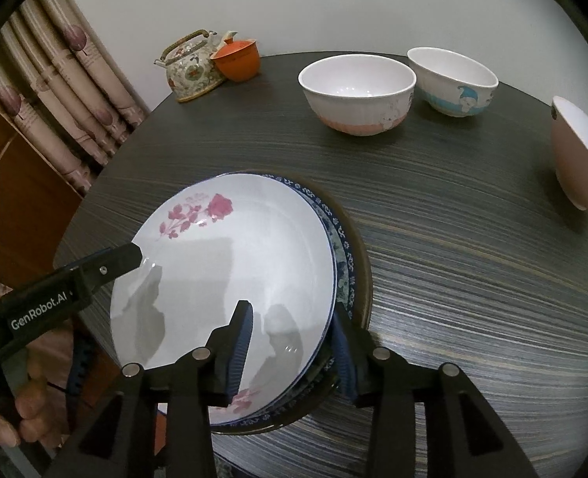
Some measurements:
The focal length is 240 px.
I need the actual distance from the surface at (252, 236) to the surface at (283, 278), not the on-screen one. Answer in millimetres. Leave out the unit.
40
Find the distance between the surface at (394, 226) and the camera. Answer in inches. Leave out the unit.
6.4
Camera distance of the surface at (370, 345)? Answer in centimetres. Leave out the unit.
8.1
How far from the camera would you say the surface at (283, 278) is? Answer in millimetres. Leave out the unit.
144
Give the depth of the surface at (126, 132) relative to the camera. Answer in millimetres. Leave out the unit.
680
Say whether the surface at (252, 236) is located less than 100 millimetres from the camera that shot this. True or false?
False.
